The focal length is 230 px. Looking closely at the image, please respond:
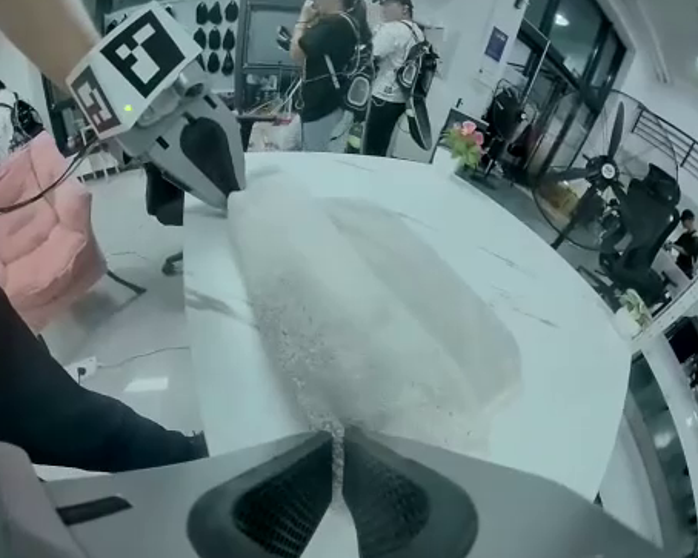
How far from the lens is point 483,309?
9.05 inches

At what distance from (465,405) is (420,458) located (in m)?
0.090

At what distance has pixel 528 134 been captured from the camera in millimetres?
3096

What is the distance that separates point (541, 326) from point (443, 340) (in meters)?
0.171

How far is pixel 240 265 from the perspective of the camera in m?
0.193

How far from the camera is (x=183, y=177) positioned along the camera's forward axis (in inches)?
7.41

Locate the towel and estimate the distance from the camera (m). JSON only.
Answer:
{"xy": [368, 295], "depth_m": 0.184}

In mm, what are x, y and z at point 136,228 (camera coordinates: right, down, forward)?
(-1517, -424, 1329)

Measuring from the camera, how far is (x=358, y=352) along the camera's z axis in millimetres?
147

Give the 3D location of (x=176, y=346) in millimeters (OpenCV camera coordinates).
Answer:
(-733, 264, 815)

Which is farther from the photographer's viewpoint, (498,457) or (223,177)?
(223,177)

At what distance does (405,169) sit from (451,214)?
217mm

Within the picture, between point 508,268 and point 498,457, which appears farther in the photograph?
point 508,268

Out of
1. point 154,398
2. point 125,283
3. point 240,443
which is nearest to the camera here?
point 240,443

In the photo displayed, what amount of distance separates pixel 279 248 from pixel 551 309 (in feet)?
1.189

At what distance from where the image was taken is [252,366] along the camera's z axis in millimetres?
136

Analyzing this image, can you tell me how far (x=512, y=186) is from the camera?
3723mm

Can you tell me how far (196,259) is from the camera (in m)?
0.197
